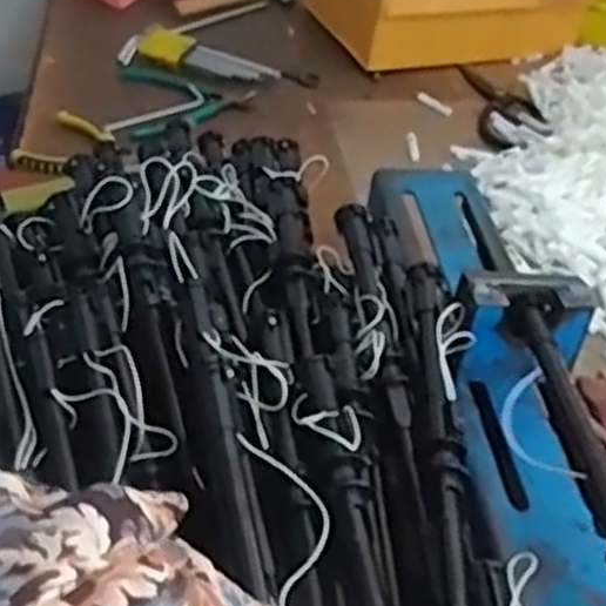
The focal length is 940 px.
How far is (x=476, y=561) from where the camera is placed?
1.525ft

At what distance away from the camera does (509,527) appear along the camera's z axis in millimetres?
480

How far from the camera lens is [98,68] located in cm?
108.7

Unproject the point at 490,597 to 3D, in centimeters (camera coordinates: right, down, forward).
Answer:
(8.3, 13.0, 45.5)

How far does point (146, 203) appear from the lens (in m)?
0.581

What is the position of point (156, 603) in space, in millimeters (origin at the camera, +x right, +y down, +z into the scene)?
(-41, 82, 271)

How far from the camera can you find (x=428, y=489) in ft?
1.594

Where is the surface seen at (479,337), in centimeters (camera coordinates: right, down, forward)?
(10.2, 1.8, 56.7)

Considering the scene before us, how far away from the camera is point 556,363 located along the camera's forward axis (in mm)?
537

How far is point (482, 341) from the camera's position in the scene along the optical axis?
0.566 meters

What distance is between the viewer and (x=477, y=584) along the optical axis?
0.458 m

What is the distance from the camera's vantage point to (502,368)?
0.554 metres
